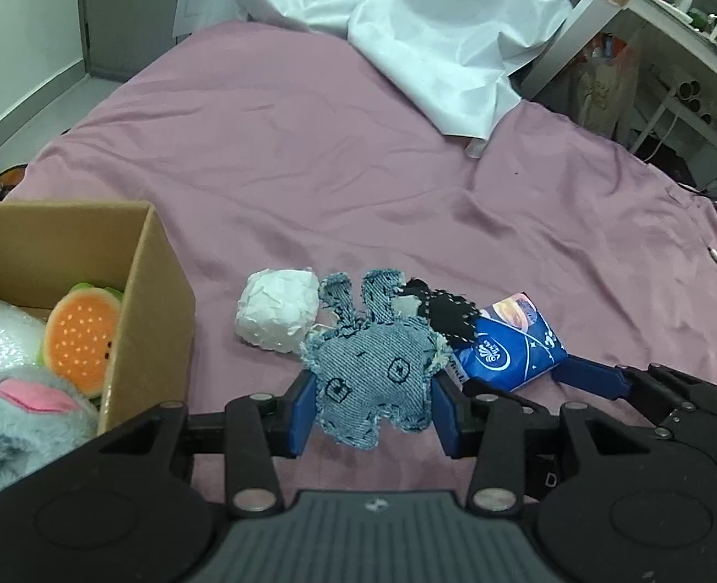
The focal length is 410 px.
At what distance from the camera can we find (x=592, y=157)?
420 mm

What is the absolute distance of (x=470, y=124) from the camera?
1.223 ft

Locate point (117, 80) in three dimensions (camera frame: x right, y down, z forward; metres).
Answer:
(-0.877, -0.747, 1.138)

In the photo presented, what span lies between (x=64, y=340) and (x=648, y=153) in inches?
42.91

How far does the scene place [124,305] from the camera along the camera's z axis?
126mm

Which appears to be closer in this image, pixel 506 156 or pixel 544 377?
pixel 544 377

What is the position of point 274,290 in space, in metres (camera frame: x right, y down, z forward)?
(-0.046, 0.000, 0.219)

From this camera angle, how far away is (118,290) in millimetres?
193

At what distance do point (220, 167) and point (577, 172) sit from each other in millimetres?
361

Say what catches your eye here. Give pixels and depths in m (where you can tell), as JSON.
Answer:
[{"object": "orange plush", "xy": [82, 335], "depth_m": 0.170}, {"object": "denim bunny", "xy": [374, 377], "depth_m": 0.145}, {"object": "pink bedspread", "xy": [324, 173], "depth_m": 0.318}, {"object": "grey fluffy toy", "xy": [10, 427]}, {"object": "cardboard box", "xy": [153, 300], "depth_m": 0.150}]

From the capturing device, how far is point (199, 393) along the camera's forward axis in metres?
0.208

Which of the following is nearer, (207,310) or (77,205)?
(77,205)

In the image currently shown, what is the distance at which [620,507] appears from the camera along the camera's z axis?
5.0cm

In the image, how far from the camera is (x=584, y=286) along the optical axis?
298 millimetres

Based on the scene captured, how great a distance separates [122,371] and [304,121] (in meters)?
0.300

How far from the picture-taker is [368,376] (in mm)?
146

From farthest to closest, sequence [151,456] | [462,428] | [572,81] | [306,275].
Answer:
[572,81], [306,275], [462,428], [151,456]

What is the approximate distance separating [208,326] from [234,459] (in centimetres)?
17.0
